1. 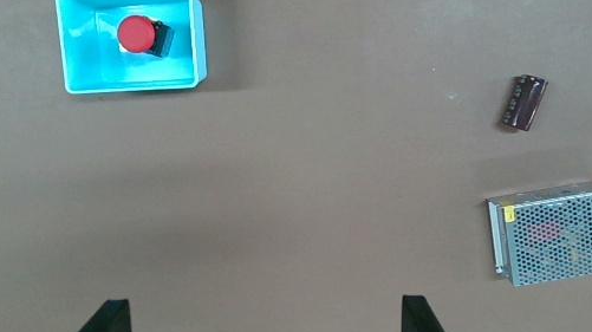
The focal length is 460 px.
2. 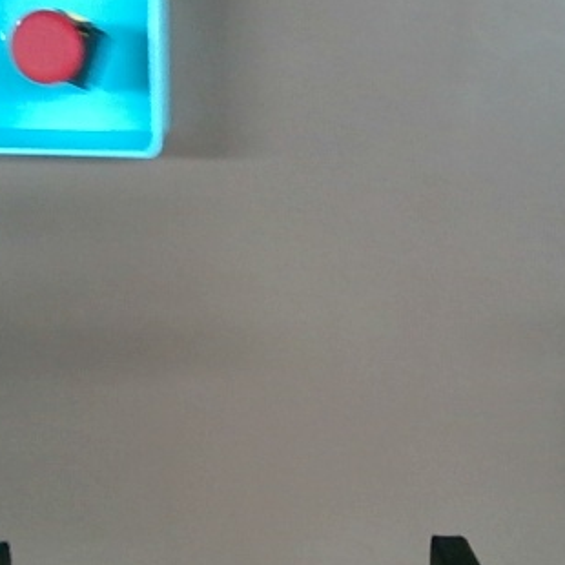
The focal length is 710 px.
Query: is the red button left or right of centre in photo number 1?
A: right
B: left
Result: B: left
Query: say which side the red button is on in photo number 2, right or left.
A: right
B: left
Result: B: left
